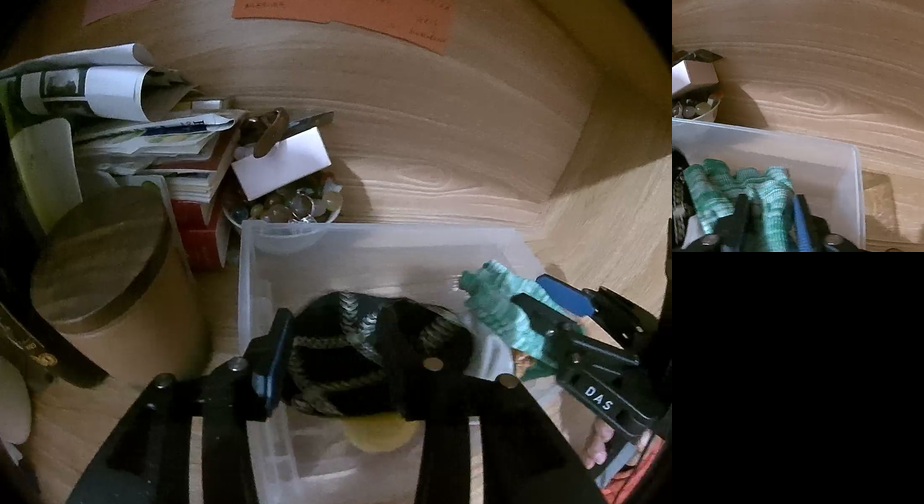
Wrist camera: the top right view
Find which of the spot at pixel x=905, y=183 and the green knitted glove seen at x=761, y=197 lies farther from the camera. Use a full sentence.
Ranking the spot at pixel x=905, y=183 and the green knitted glove seen at x=761, y=197 by depth, the farther comes out as the spot at pixel x=905, y=183.

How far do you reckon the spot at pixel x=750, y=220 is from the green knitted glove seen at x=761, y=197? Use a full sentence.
Going straight from the spot at pixel x=750, y=220 to the green knitted glove seen at x=761, y=197 covers 0.9 inches.

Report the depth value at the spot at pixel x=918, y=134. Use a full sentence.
The distance from the camera to the spot at pixel x=918, y=134 is 10.9 inches.

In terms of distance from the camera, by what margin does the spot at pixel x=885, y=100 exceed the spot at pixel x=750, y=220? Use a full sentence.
The spot at pixel x=885, y=100 is farther from the camera than the spot at pixel x=750, y=220 by 6.6 inches.

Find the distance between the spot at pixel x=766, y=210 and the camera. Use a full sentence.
From the viewpoint of this photo, the spot at pixel x=766, y=210 is 4.2 inches away.

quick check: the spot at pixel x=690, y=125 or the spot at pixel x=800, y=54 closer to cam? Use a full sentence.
Of the spot at pixel x=690, y=125 and the spot at pixel x=800, y=54, the lower depth value goes to the spot at pixel x=690, y=125.

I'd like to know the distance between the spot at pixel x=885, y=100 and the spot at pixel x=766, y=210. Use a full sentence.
From the spot at pixel x=885, y=100 to the spot at pixel x=766, y=210 it is 8.9 inches.

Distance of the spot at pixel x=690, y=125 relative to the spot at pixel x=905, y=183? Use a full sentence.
As the crow flies, the spot at pixel x=905, y=183 to the spot at pixel x=690, y=125 is 10.8 inches.

